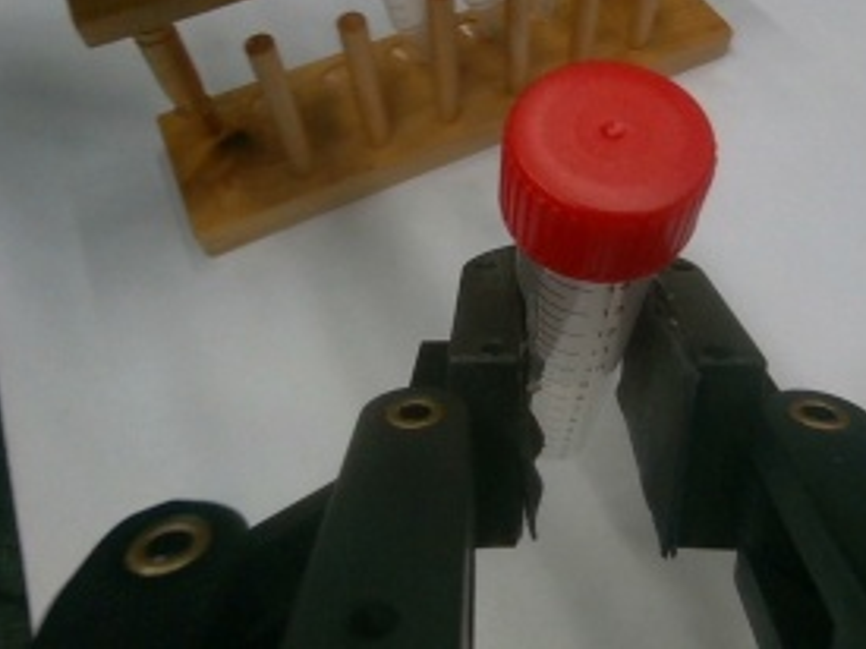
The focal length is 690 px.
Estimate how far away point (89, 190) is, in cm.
27.4
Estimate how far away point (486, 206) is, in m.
0.269
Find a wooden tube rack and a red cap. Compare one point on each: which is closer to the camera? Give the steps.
Wooden tube rack: pixel (284, 146), depth ≈ 24.6 cm
Red cap: pixel (609, 137), depth ≈ 5.9 cm
Comparison: 5.9 < 24.6
Closer to the camera: red cap
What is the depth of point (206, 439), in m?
0.219
